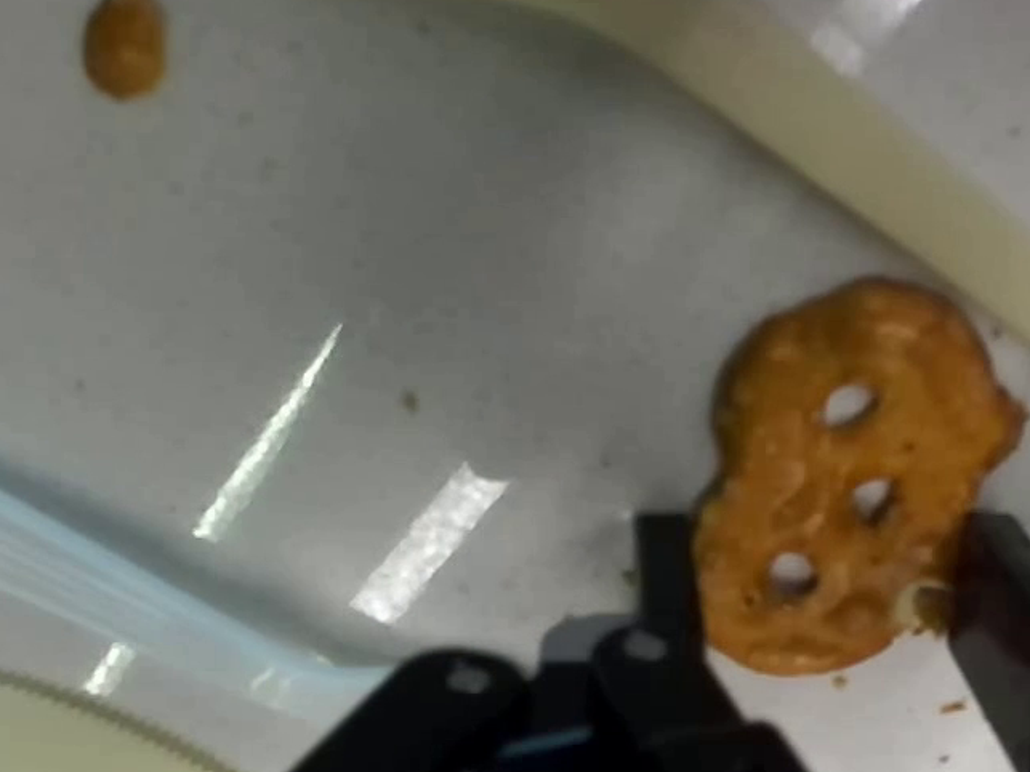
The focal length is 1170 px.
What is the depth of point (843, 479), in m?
0.159
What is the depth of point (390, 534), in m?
0.166
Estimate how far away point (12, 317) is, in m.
0.150
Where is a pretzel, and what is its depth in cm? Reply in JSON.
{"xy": [880, 337], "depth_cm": 15.1}
